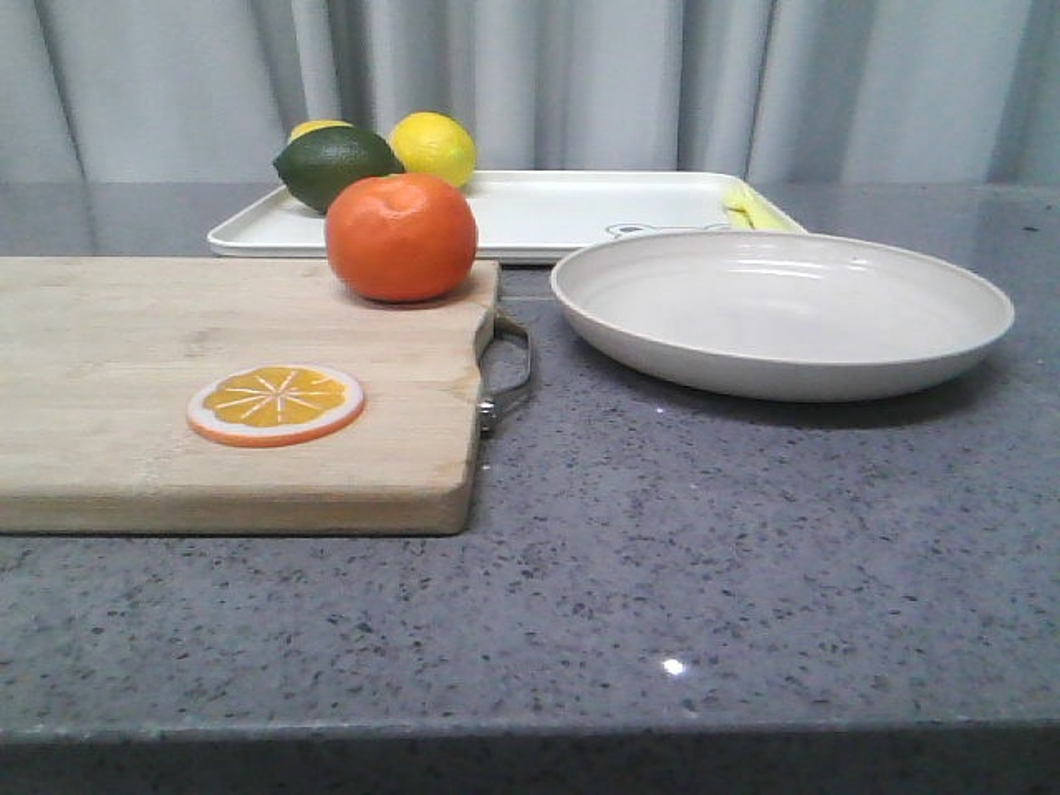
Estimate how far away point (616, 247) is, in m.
0.442
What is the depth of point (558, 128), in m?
0.811
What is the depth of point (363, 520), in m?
0.233
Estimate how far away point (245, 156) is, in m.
0.744
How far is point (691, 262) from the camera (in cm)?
45.6
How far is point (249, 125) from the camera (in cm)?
73.4
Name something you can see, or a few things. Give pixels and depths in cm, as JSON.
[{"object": "grey curtain", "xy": [772, 90], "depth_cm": 73.4}]
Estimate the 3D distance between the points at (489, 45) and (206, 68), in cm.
24.8
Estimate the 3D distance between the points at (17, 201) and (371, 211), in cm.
57.4
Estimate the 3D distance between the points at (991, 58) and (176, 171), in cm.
75.1
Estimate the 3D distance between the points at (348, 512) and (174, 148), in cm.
64.0
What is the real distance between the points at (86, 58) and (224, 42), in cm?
14.0
